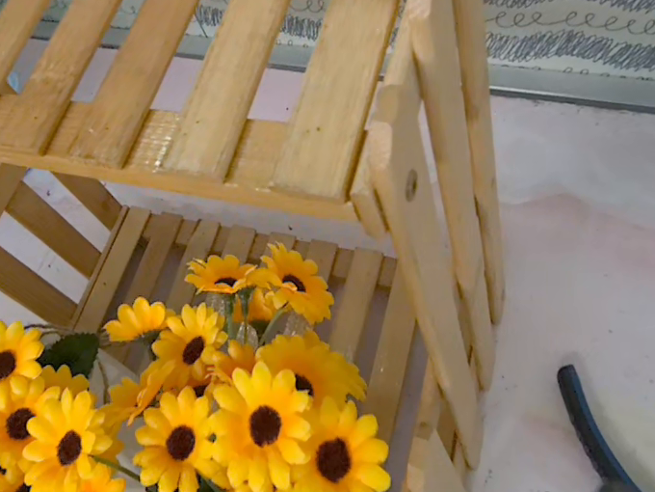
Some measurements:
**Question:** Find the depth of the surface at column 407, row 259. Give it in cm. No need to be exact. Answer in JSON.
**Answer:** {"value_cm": 18}

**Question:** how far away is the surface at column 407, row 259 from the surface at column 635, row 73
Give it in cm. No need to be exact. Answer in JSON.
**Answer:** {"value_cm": 38}

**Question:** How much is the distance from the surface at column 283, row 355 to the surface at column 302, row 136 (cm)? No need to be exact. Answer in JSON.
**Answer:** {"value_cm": 12}

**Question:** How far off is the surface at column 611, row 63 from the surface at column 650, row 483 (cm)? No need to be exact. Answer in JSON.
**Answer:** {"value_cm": 26}

